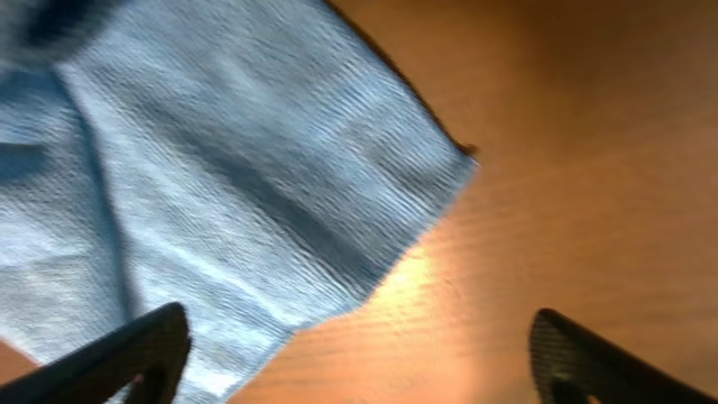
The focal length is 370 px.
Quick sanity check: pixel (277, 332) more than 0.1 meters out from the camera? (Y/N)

Y

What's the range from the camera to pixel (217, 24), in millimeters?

about 115 millimeters

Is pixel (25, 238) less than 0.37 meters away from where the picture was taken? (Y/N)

Y

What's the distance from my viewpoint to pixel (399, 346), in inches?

about 7 inches

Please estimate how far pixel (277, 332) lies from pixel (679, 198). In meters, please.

about 0.17 meters

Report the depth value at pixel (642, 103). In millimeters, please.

about 115 millimeters

